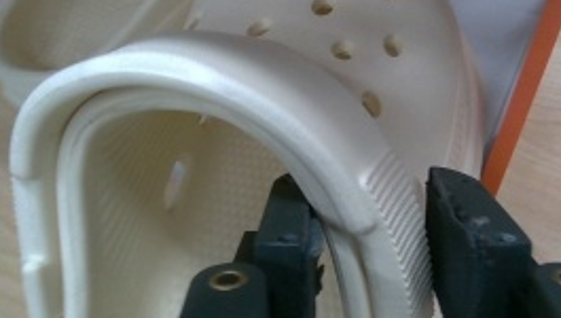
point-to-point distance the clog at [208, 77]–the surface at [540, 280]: 2.4 inches.
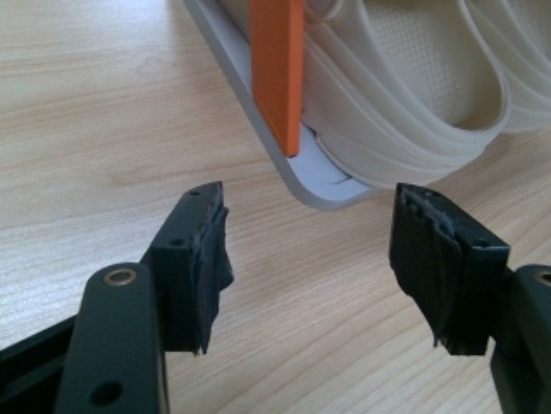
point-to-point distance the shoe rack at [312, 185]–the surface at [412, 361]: 3.8 inches.
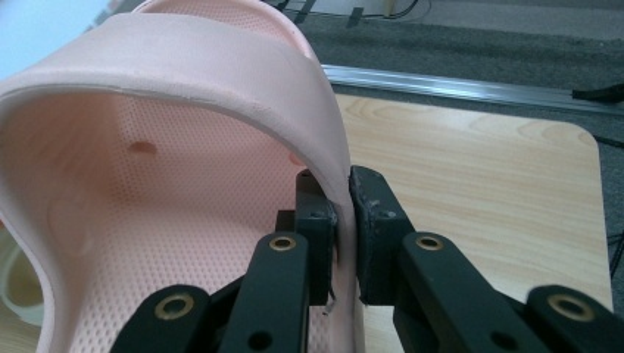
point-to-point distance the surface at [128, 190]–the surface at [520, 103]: 48.5 inches.
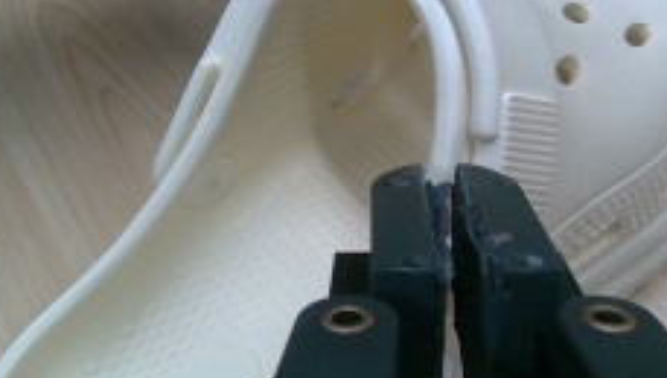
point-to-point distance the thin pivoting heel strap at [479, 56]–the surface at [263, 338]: 4.3 inches.
